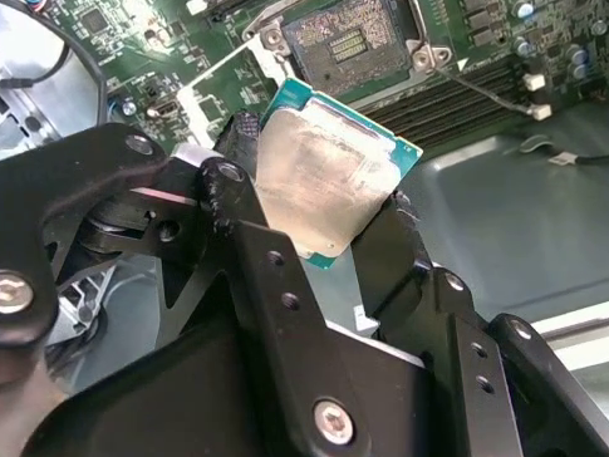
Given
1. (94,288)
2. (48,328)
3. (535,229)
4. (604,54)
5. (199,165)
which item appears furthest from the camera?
(94,288)

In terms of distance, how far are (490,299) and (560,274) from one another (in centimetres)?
3.2

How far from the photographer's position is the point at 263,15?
0.264 metres

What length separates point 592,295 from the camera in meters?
0.205

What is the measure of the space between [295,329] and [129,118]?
265mm

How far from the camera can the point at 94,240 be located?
9.7 centimetres

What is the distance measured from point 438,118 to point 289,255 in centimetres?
24.0

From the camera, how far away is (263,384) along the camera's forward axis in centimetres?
6.7

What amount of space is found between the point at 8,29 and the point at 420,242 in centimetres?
27.8

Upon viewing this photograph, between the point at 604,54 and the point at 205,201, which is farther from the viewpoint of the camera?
the point at 604,54

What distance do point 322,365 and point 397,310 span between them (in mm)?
57

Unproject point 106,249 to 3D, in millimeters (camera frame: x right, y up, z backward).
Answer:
(-40, -4, -98)

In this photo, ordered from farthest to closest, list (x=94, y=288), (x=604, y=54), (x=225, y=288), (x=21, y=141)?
(x=94, y=288), (x=604, y=54), (x=21, y=141), (x=225, y=288)

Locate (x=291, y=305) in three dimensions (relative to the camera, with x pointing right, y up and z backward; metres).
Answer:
(-0.002, -0.012, -0.080)

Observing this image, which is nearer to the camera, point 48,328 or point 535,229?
point 48,328

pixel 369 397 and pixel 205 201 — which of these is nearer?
pixel 369 397

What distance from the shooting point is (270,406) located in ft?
0.212

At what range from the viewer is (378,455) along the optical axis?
71mm

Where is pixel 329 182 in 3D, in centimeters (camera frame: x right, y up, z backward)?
(0.7, 1.3, -14.4)

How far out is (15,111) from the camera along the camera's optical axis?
0.990 ft

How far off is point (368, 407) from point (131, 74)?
10.33 inches

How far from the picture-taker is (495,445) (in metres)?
0.075

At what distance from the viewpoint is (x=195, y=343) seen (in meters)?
0.072
